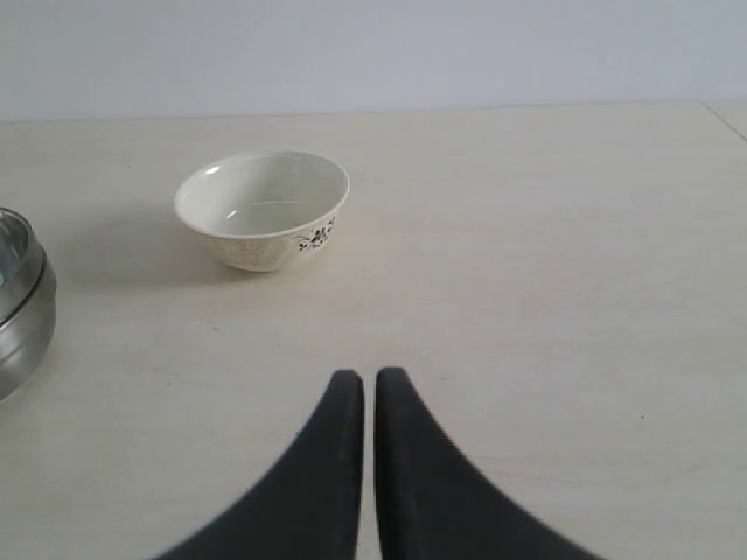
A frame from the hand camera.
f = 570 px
finger-to-white bowl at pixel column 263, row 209 gap: 37.0 centimetres
